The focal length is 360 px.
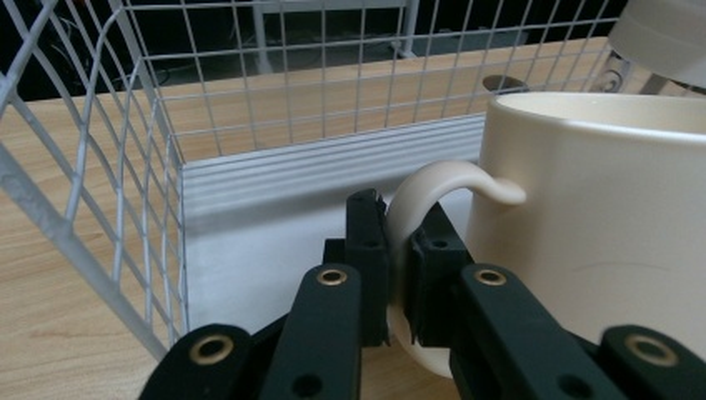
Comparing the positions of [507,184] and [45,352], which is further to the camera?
[45,352]

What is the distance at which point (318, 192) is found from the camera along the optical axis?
233 millimetres

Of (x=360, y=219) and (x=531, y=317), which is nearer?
(x=531, y=317)

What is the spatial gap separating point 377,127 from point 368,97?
0.049 metres

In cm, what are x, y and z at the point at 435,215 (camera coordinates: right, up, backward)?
(2.1, -0.4, -9.2)

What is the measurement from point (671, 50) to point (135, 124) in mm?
363

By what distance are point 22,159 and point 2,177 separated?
0.264 meters

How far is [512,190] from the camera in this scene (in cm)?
8.9

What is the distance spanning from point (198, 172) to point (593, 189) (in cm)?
22.5

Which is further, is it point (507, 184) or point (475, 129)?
point (475, 129)

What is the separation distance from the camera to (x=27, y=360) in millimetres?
167

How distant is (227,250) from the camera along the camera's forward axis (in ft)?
0.652

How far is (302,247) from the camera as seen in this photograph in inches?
7.98

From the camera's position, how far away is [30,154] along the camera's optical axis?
10.45 inches

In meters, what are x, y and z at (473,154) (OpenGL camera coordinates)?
(0.090, 0.035, -0.270)

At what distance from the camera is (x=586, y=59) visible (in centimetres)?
44.4

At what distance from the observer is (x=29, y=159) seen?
261mm
